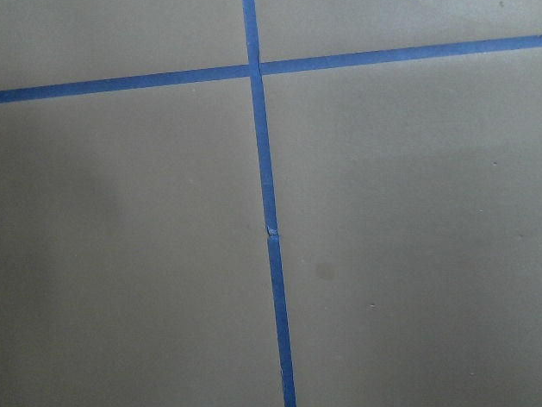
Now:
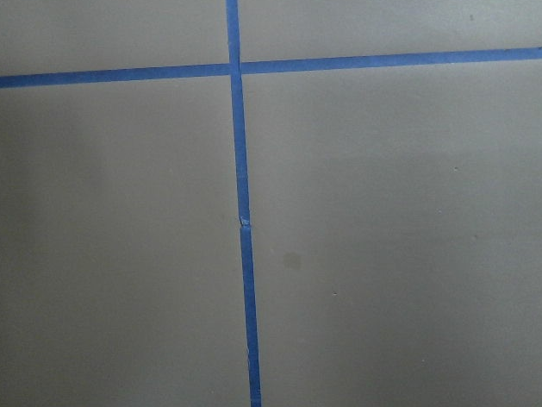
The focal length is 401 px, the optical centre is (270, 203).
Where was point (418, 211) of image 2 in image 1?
[457, 211]
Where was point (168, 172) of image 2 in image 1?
[188, 182]
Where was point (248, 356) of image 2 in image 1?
[282, 377]
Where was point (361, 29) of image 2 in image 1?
[386, 22]
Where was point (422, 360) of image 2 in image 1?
[470, 372]
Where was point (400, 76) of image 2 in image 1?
[430, 68]
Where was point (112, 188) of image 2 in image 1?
[129, 202]
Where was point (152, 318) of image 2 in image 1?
[177, 341]
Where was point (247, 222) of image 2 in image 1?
[275, 231]
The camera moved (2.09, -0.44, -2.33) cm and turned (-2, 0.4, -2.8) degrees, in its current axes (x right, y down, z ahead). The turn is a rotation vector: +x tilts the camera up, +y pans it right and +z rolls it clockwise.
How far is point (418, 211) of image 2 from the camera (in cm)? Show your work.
Same point in image 1: (457, 211)
Lens distortion: small
Without the rotation = (457, 211) rotated by (2, -0.4, 2.8) degrees = (453, 206)
Shift in x = 453 - 418 = 35 px
Pixels from centre = 453 - 270 = 183 px
Depth = (focal length * move right - pixels from centre * move ahead) / shift = (401 * 2.09 - 183 * (-2.33)) / 35 = (838.09 - (-426.39)) / 35 = 1264.48 / 35 = 36.1 cm
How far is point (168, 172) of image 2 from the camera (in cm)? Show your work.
Same point in image 1: (188, 182)
Lens distortion: small
Without the rotation = (188, 182) rotated by (2, -0.4, 2.8) degrees = (186, 164)
Shift in x = 186 - 168 = 18 px
Pixels from centre = 186 - 270 = -84 px
Depth = (focal length * move right - pixels from centre * move ahead) / shift = (401 * 2.09 - (-84) * (-2.33)) / 18 = (838.09 - 195.72) / 18 = 642.37 / 18 = 35.7 cm
